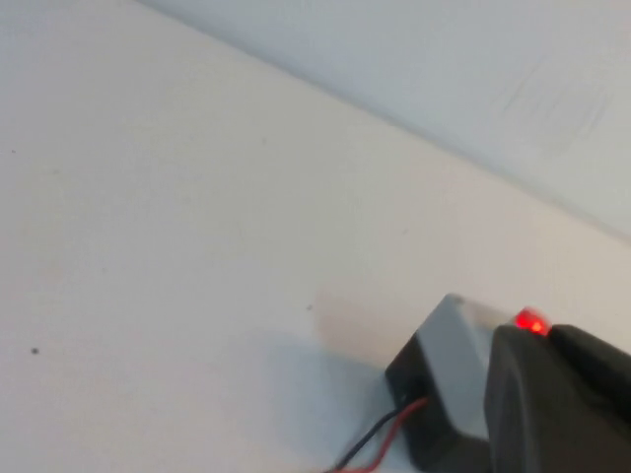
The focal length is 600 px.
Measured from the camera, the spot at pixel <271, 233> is 45.9 cm away.
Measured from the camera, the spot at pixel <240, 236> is 43.4 cm away.
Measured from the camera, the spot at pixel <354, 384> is 36.6 cm away.
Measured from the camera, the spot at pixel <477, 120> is 69.0 cm away.
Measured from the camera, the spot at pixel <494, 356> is 11.5 cm away.
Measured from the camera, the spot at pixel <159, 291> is 34.8 cm away.
